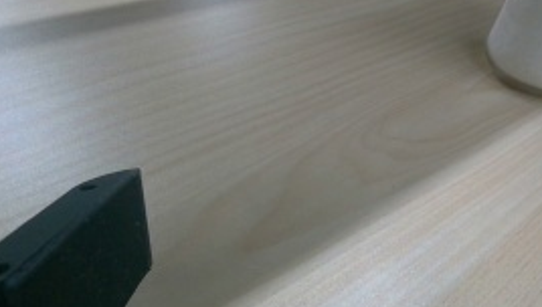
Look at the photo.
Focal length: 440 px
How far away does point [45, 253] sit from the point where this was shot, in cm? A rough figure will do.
6cm
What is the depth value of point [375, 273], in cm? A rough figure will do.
18cm
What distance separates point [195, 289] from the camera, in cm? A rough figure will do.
17cm
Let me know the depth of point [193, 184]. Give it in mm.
212mm
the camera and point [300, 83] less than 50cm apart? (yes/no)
yes
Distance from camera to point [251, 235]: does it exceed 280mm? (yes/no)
no
